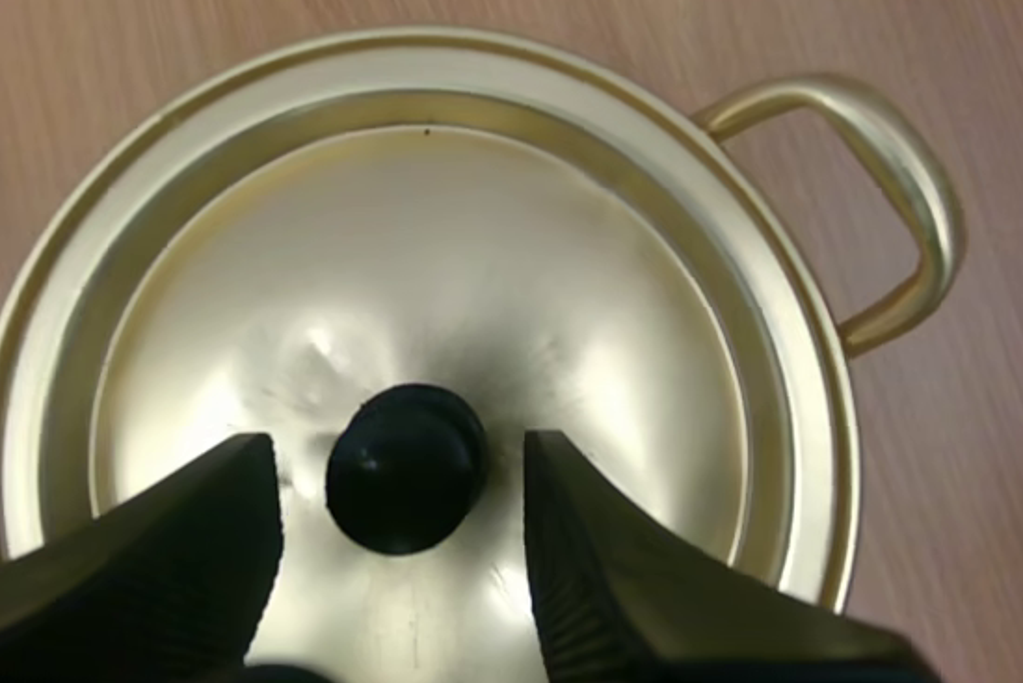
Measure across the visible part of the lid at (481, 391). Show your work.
True size: about 16.8 cm
Endpoints: (52, 224), (853, 536)
Size in pixels = sqrt((853 - 52)^2 + (536 - 224)^2) = 860 px
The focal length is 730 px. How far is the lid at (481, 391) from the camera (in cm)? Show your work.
Distance = focal length * true size / size in pixels = 730 * 16.8 / 860 = 14.3 cm
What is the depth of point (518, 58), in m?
0.147
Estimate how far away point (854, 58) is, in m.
0.215
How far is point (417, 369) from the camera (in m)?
0.148
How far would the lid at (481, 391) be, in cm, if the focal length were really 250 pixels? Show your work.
Distance = focal length * true size / size in pixels = 250 * 16.8 / 860 = 4.9 cm
